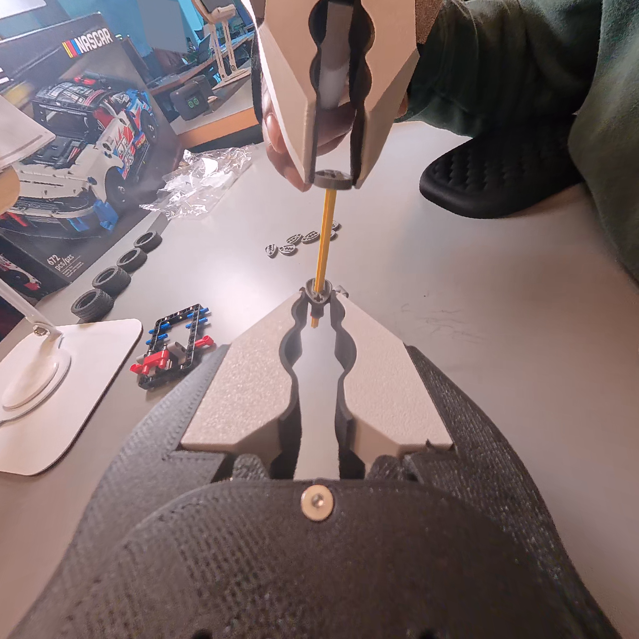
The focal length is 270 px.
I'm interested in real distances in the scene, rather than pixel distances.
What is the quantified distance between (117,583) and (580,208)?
35.0 cm

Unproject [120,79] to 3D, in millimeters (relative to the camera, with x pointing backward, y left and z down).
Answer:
(-485, 360, -435)

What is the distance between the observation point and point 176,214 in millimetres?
500

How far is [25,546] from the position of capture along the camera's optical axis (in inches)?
7.68

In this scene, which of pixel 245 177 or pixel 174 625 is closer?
pixel 174 625

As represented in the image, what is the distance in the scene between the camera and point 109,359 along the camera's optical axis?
11.60 inches

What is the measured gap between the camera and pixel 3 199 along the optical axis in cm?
26.2

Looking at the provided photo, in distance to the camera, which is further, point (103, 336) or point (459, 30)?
point (103, 336)

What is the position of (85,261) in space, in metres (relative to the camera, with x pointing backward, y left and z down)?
(-0.471, 0.412, -0.101)

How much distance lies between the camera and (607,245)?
205 mm

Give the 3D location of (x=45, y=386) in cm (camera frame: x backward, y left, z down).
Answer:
(-28.9, 29.6, 7.2)

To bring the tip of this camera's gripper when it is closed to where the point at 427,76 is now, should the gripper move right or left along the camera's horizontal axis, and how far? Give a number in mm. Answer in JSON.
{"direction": "right", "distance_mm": 93}

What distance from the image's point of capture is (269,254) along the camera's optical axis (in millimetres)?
329

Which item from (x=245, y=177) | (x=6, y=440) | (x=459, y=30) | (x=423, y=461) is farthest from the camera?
(x=245, y=177)

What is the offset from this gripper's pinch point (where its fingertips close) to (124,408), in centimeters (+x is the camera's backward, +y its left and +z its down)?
(-9.6, 18.1, 9.7)

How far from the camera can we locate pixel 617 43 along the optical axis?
0.603ft

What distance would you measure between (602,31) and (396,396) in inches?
12.42

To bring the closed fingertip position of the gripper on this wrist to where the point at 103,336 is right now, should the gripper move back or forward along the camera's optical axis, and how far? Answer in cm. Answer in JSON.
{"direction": "forward", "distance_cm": 17.2}

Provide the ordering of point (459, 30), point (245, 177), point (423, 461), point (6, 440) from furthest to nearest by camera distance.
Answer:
1. point (245, 177)
2. point (6, 440)
3. point (459, 30)
4. point (423, 461)

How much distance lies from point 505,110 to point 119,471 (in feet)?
1.254

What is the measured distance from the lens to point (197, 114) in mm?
716

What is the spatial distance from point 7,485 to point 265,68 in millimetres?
374

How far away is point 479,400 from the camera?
167 mm

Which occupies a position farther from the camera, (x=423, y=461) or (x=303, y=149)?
(x=303, y=149)

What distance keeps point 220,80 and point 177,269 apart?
1.124 metres

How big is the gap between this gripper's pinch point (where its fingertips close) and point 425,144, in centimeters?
36.2

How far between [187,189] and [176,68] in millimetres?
3687
